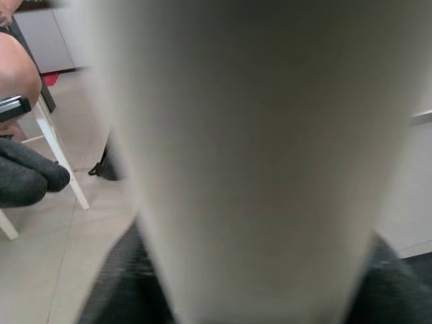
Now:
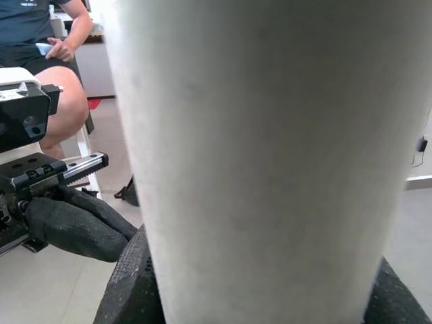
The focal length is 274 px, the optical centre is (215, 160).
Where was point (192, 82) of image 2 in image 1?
out of view
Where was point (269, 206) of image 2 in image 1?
out of view
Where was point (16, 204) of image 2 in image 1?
out of view
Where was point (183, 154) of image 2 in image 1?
out of view
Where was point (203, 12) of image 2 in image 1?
out of view
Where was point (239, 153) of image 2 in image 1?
out of view
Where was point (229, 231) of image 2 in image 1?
out of view
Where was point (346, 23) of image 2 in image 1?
out of view
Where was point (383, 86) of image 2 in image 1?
out of view
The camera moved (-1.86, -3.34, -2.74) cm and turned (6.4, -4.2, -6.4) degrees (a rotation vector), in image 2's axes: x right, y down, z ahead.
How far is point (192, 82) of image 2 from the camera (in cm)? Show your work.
In image 1: out of view, so can't triangulate
Depth by eye ≈ 4.6 cm
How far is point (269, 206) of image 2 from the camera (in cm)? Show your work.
In image 1: out of view, so can't triangulate
Depth by eye ≈ 5.1 cm
